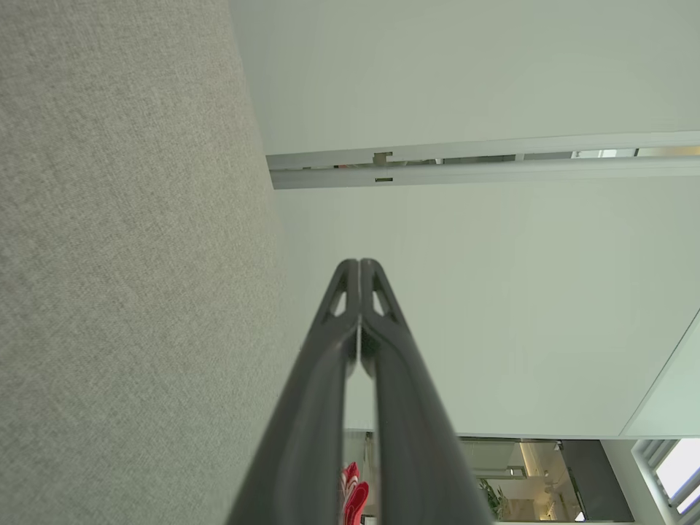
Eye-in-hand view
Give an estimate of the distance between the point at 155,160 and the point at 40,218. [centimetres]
approx. 7.9 centimetres
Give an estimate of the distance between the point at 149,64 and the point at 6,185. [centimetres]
approx. 11.4 centimetres
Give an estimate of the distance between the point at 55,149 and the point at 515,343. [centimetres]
approx. 99.4 centimetres
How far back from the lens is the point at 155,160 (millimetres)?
approx. 204 millimetres
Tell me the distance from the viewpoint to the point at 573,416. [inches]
approx. 42.2 inches
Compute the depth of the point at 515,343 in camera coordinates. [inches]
approx. 36.5 inches
